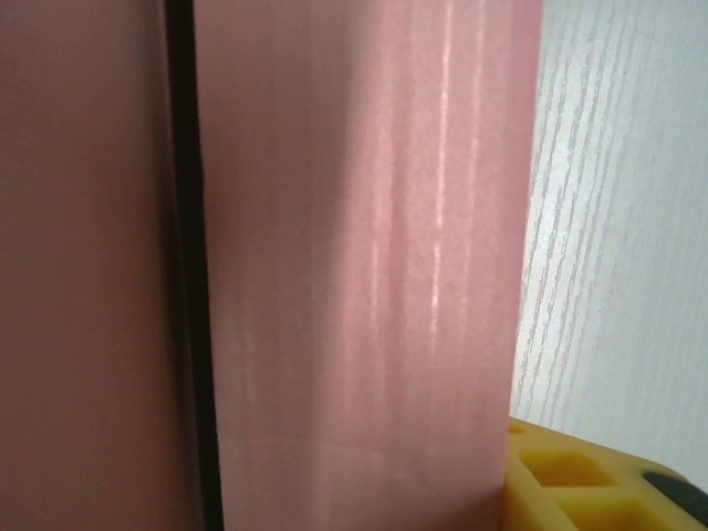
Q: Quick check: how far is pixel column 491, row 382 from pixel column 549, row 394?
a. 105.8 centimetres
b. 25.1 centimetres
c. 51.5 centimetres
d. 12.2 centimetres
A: d
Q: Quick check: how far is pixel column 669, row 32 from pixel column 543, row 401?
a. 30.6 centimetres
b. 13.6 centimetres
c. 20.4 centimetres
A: b
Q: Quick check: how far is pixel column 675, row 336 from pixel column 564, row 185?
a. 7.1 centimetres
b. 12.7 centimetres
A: a
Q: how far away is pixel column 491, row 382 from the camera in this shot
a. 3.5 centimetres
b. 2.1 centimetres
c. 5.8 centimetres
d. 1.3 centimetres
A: c
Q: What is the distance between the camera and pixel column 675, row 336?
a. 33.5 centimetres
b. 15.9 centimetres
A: b
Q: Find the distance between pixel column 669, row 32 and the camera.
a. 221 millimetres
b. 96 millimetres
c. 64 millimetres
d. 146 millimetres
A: d
